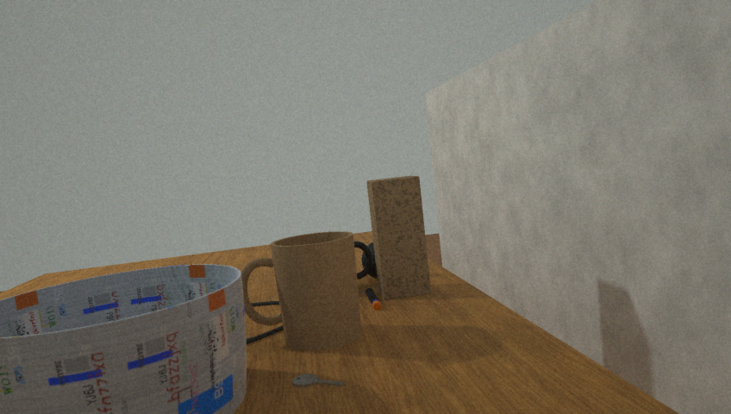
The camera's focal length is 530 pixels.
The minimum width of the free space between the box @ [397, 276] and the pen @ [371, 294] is 10 millimetres.
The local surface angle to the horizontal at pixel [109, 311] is 86°.
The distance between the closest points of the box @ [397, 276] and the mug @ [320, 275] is 102 millimetres.
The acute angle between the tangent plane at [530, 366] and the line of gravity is 90°.
